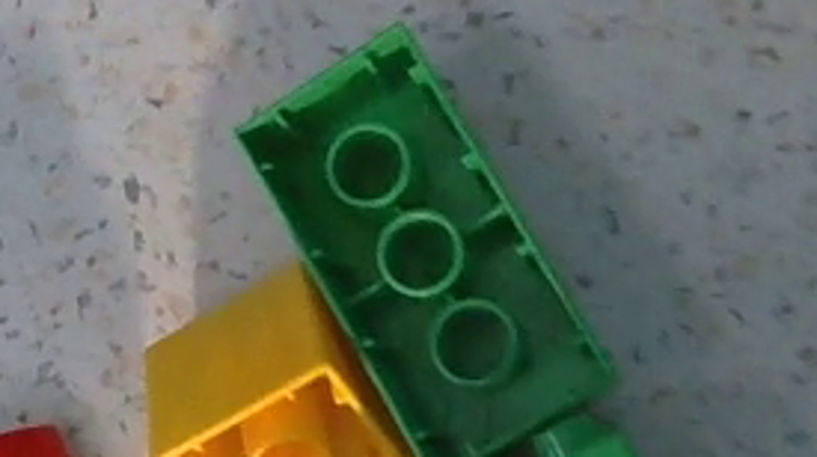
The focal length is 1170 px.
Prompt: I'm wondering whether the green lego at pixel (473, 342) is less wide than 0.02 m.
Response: no

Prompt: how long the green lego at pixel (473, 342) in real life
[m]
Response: around 0.06 m

